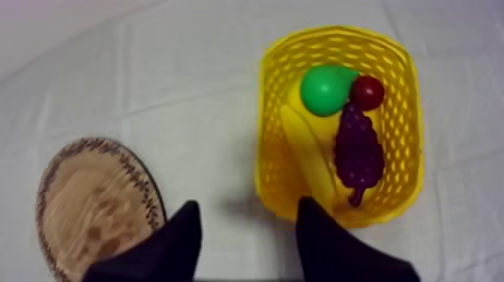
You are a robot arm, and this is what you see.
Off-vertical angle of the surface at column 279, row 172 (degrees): 19
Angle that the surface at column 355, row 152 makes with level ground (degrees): 20
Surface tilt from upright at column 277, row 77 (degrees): 12
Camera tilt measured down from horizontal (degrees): 77
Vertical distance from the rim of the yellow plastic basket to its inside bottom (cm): 10.1
